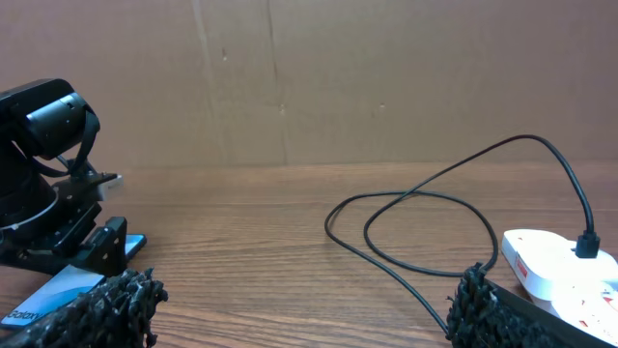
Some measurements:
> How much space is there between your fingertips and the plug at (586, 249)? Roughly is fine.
29 cm.
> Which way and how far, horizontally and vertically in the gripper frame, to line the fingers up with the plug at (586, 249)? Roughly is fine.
Right: 23 cm, down: 9 cm.
